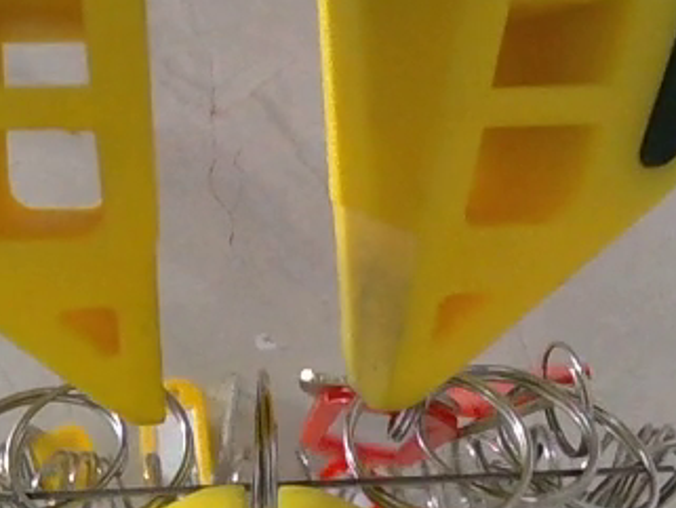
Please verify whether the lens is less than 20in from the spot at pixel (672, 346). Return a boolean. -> True
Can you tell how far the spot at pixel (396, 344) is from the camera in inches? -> 3.2
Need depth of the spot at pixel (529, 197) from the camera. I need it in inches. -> 3.0
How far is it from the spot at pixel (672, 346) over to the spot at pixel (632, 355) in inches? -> 0.6
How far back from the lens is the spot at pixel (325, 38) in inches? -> 4.1
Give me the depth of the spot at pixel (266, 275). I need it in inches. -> 11.5
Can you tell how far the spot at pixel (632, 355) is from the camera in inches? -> 11.8
